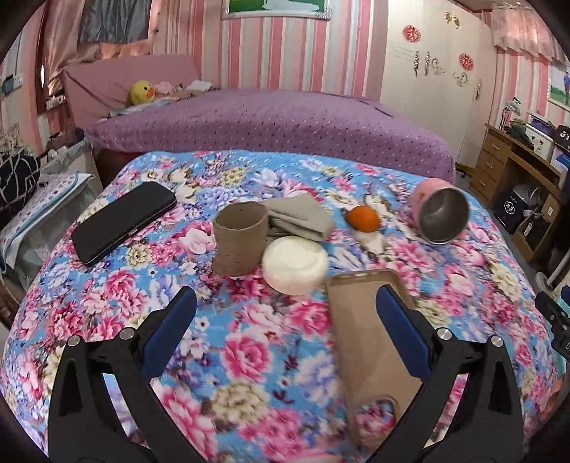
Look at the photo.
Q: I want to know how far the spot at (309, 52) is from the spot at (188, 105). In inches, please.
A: Approximately 72.8 inches
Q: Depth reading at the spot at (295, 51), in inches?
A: Approximately 80.6 inches
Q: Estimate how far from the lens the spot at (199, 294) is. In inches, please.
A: Approximately 6.9 inches
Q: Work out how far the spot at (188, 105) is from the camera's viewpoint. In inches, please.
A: Approximately 44.7 inches
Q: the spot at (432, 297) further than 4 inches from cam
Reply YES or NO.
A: YES
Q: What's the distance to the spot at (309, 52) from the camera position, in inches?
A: Approximately 80.2 inches
